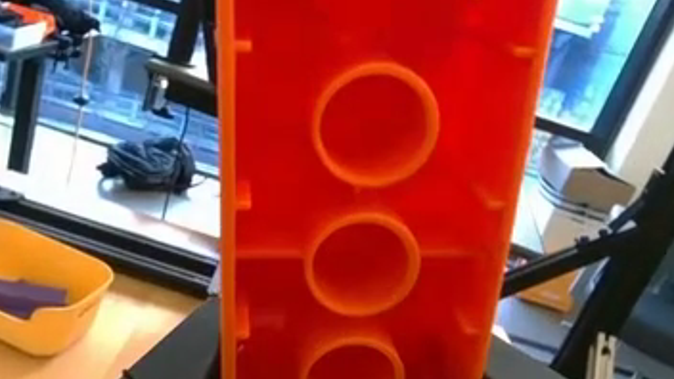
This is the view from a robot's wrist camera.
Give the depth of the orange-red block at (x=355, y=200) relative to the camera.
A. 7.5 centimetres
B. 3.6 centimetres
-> A
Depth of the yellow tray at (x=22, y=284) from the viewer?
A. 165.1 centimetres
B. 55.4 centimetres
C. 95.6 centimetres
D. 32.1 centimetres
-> B
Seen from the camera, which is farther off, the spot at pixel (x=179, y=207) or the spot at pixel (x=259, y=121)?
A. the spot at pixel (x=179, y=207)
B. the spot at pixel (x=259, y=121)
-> A
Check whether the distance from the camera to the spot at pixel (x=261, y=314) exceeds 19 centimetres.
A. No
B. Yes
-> A
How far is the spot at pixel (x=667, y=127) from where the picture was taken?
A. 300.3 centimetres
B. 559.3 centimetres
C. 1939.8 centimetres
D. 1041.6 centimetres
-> A
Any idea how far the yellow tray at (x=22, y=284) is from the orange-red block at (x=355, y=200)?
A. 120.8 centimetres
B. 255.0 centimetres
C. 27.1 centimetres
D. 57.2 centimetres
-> D
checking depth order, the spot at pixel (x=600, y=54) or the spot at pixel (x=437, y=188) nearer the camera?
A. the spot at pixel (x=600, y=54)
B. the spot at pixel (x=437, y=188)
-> B
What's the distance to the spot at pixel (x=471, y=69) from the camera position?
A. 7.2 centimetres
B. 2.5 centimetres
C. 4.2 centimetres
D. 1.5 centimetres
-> A
